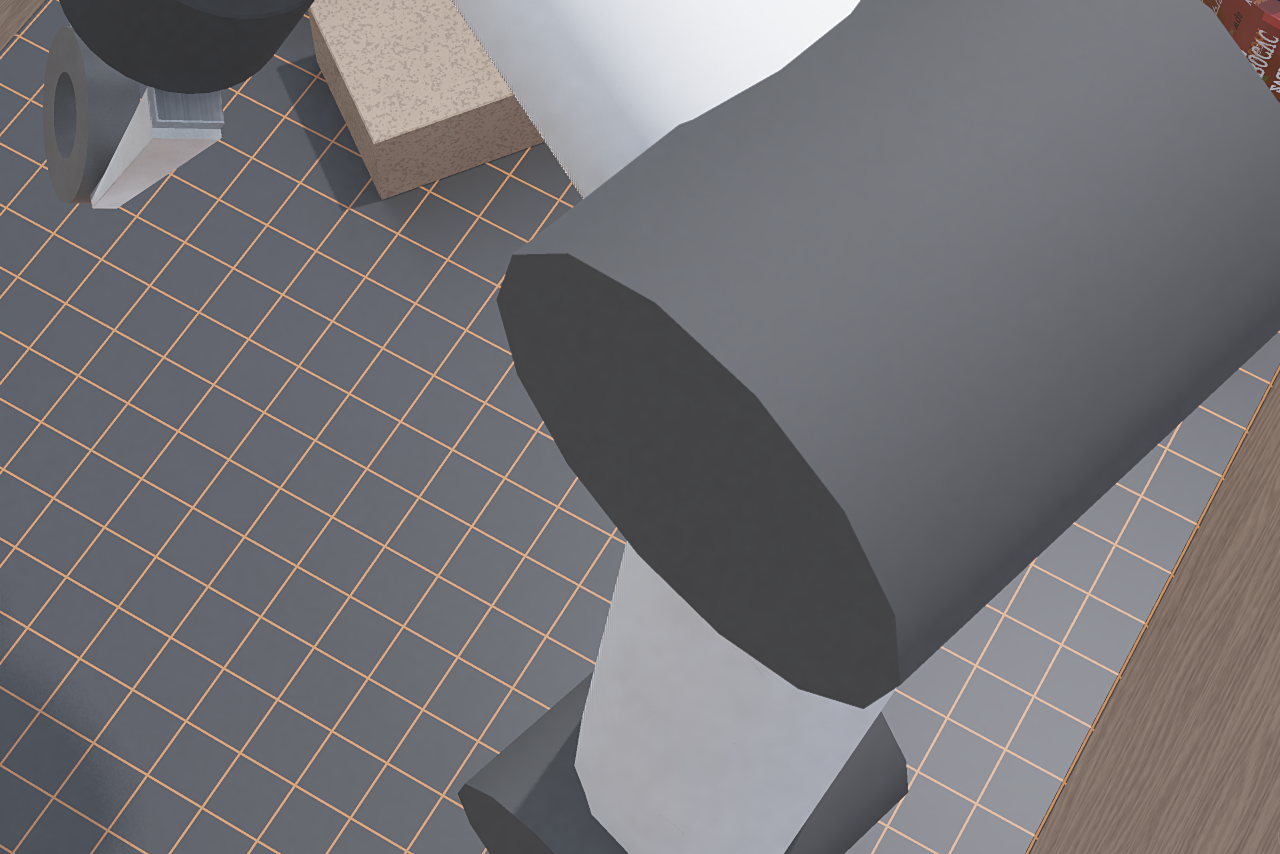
Query: How far from point (472, 58) is point (613, 65) (m)? Round it.
Result: Roughly 0.67 m
Query: Camera distance of point (472, 58) (m)? Round it.
Result: Roughly 1.11 m
Query: Checking: how far is point (522, 167) from point (1237, 24) (m)? Round it.
Result: Roughly 0.35 m
Query: What depth would a depth sensor at the camera report for point (446, 119) (m)? Round it.
Result: Roughly 1.10 m
Query: depth from camera for point (136, 117)
I need it in m. Round it.
Result: Roughly 0.77 m
Query: which of point (522, 167) and point (613, 65) does the camera see from farther away
Result: Point (522, 167)
Query: Please give distance of point (136, 117) from point (446, 119). I need it in m. Round it.
Result: Roughly 0.34 m
Query: How far away from the viewer does point (302, 770) sit (m)? Round it.
Result: Roughly 1.00 m
